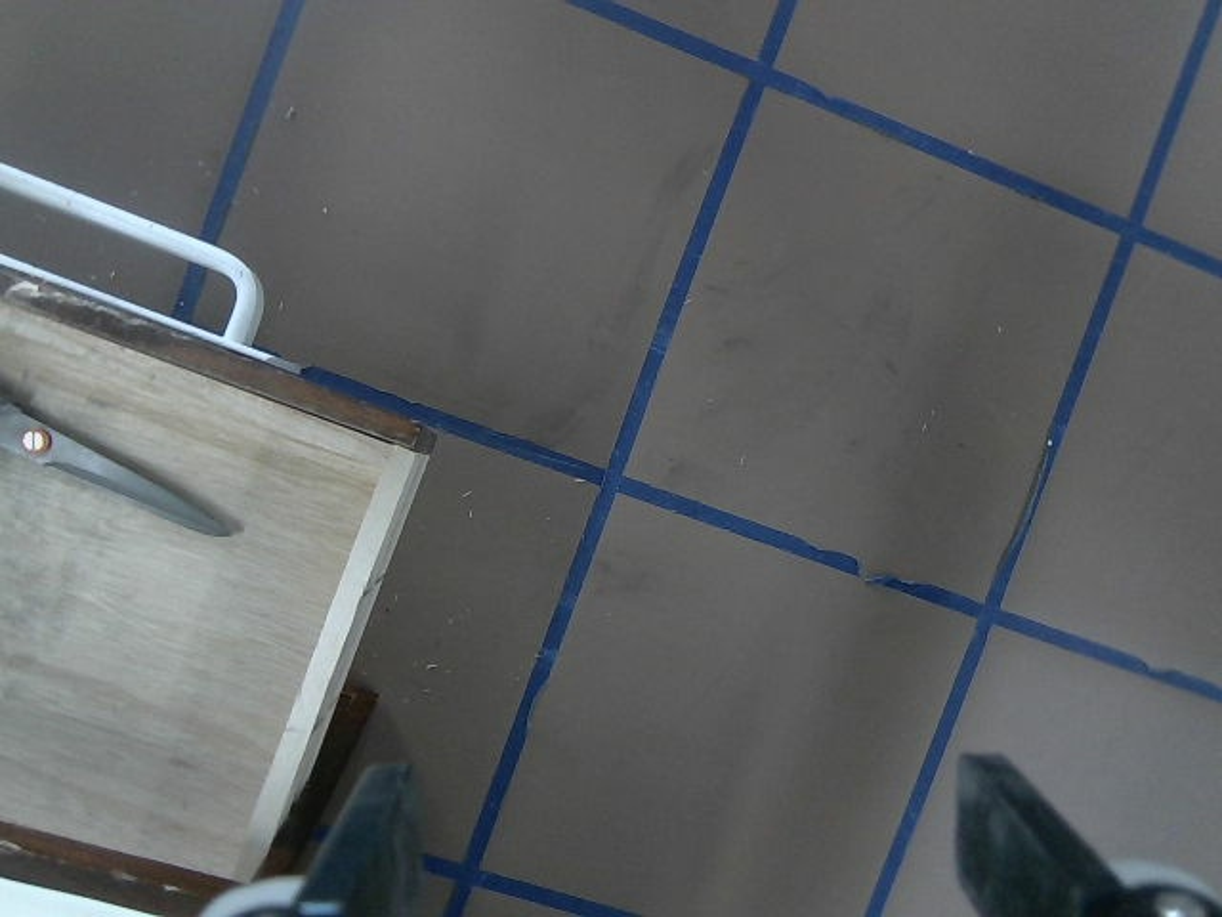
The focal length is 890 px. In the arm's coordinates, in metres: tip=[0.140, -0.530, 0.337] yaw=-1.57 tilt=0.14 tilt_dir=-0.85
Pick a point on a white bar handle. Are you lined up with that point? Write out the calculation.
White bar handle: pixel (27, 186)
Spot straight below the gripper: (577, 561)
Error right in the picture ≈ -0.204 m
Error up in the picture ≈ 0.162 m
Picture right, in the arm's axes = (cos(yaw), sin(yaw)) = (cos(-1.57), sin(-1.57)) = (0.001, -1.000)
Picture up, in the arm's axes = (-sin(yaw), cos(yaw)) = (1.000, 0.001)
Move = error right × picture right + error up × picture up = -0.204 × (0.001, -1.000) + 0.162 × (1.000, 0.001) = (0.162, 0.204) m
Target = tip + move = (0.140, -0.530) + (0.162, 0.204) = (0.302, -0.326) m
Distance to move = √(0.162² + 0.204²) = 0.260 m
Lined up (within 0.02 m)? 0.260 ≥ 0.02, so no
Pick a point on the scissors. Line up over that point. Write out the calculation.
Scissors: pixel (27, 438)
Spot straight below the gripper: (577, 561)
Error right in the picture ≈ -0.220 m
Error up in the picture ≈ 0.071 m
Picture right, in the arm's axes = (cos(yaw), sin(yaw)) = (cos(-1.57), sin(-1.57)) = (0.001, -1.000)
Picture up, in the arm's axes = (-sin(yaw), cos(yaw)) = (1.000, 0.001)
Move = error right × picture right + error up × picture up = -0.220 × (0.001, -1.000) + 0.071 × (1.000, 0.001) = (0.071, 0.220) m
Target = tip + move = (0.140, -0.530) + (0.071, 0.220) = (0.211, -0.310) m
Distance to move = √(0.071² + 0.220²) = 0.231 m
Lined up to begin with (within 0.02 m)? 0.231 ≥ 0.02, so no
